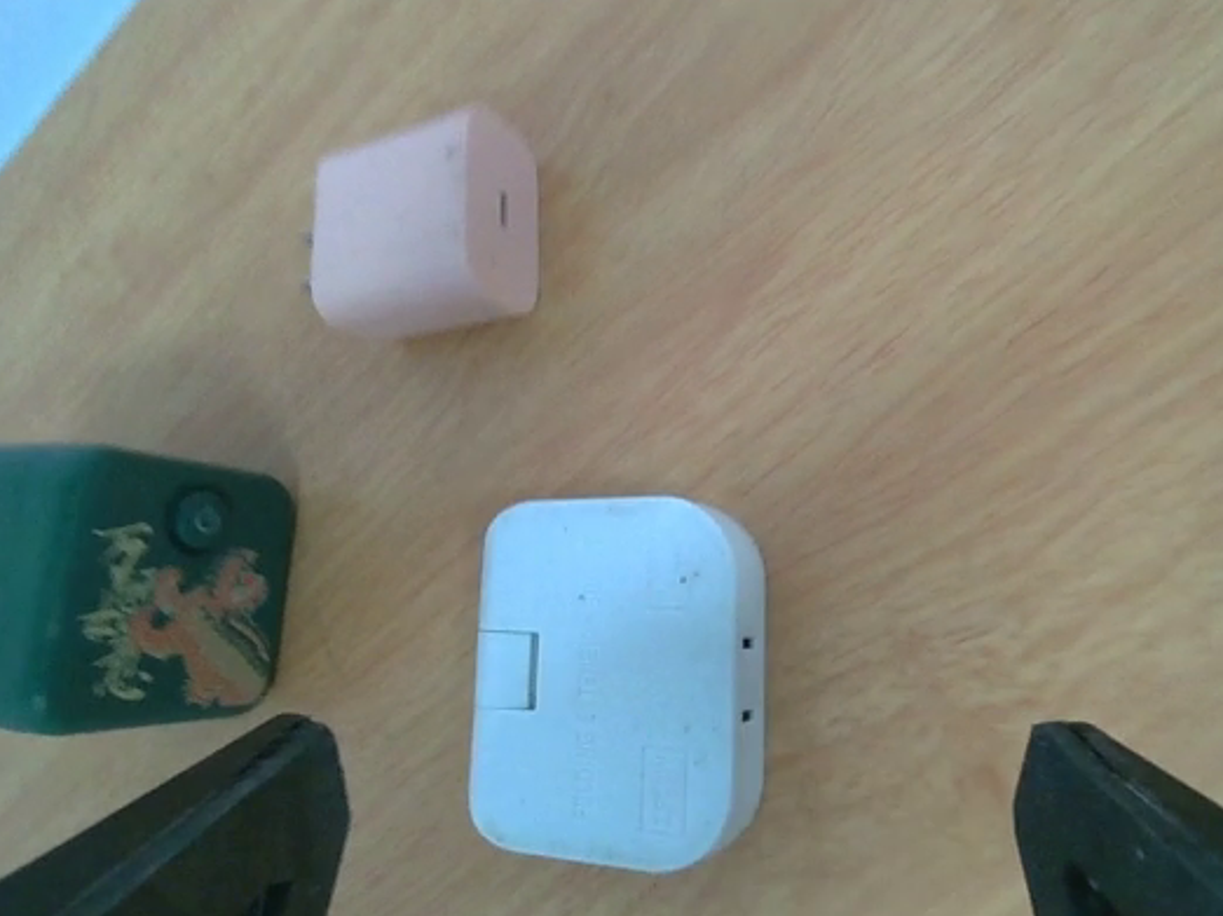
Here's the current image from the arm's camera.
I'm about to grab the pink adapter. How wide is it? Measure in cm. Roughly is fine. 5 centimeters.
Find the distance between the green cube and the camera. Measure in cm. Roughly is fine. 18 centimeters.
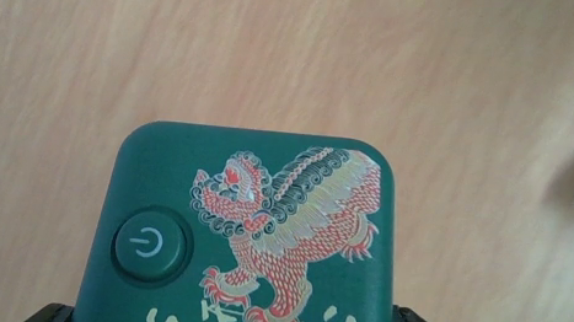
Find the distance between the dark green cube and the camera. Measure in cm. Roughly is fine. 8 centimeters.
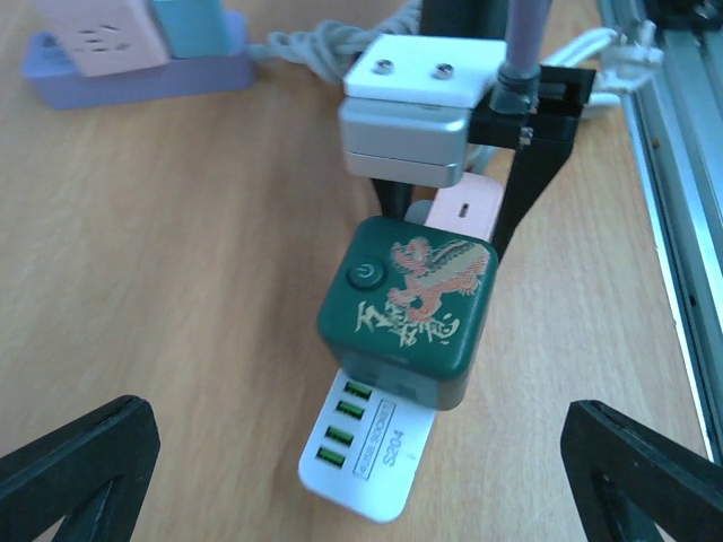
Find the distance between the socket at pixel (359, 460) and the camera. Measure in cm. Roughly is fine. 18 centimeters.
